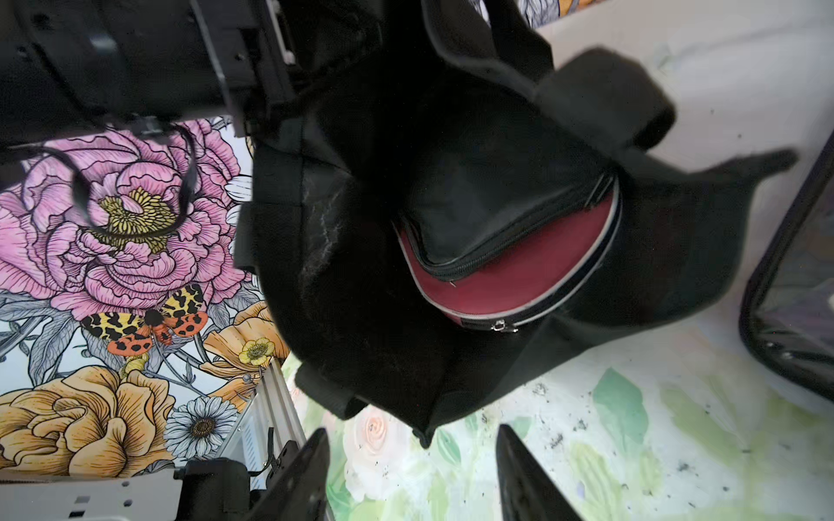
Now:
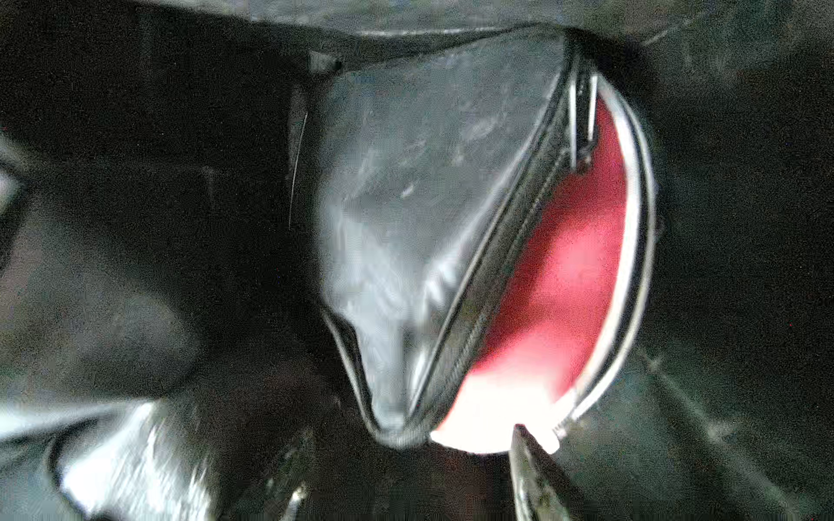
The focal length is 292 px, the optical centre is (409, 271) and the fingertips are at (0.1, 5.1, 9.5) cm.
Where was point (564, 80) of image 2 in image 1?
[601, 172]
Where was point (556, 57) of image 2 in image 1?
[602, 164]
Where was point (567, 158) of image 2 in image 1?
[584, 201]
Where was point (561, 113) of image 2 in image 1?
[593, 183]
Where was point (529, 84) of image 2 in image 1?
[587, 165]
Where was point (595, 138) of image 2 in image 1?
[599, 201]
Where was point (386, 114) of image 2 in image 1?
[512, 130]
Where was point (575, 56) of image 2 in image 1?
[610, 168]
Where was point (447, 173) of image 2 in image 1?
[533, 174]
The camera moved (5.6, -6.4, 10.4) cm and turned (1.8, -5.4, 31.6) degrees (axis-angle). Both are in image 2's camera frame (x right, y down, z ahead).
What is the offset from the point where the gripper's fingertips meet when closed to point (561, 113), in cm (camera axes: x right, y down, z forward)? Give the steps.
Same point in image 1: (593, 183)
Lens distortion: small, but non-square pixels can throw off triangulation
Depth ~ 9.3 cm
Right of the camera ~ 4.9 cm
Down from the camera ~ -4.7 cm
Offset = (right, down, depth) - fingertips = (4.9, -4.7, 9.3) - (0.1, 5.1, 9.5) = (4.8, -9.8, -0.2) cm
Between the fingers? no
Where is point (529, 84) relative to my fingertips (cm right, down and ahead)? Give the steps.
Same point in image 1: (587, 165)
Lens distortion: small, but non-square pixels can throw off triangulation
Depth ~ 9.7 cm
Right of the camera ~ 4.0 cm
Down from the camera ~ -5.8 cm
Offset = (right, down, depth) - fingertips = (4.0, -5.8, 9.7) - (0.1, 5.1, 9.5) = (3.9, -10.9, 0.2) cm
Between the fingers? no
